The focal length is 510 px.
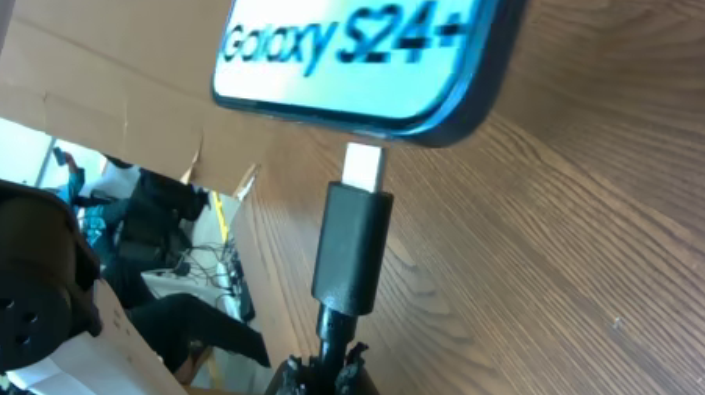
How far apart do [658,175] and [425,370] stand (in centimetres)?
24.3

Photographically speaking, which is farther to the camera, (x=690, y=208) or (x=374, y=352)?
(x=374, y=352)

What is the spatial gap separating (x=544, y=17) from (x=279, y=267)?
1.530 feet

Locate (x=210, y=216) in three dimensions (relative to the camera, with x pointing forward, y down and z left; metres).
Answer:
(3.714, 0.139, 1.052)

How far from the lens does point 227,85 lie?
0.10 meters

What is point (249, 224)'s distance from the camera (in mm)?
861

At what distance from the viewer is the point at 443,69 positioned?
6.2 centimetres

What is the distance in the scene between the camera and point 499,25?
61 mm

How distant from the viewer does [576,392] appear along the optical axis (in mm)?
340

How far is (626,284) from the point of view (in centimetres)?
33.6

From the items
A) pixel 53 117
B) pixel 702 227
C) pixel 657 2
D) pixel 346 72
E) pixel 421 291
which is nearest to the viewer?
pixel 346 72

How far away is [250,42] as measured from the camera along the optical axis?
0.330 ft

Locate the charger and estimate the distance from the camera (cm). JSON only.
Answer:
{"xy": [354, 242], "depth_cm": 9.0}

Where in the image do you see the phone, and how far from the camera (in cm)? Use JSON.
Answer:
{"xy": [372, 17], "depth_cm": 7.3}

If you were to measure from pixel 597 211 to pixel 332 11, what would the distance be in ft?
1.11

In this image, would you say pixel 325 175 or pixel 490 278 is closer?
pixel 490 278

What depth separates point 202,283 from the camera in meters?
3.50

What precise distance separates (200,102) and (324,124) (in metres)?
0.79

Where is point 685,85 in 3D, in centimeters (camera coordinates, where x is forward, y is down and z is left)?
(34.5, -7.5, -22.2)
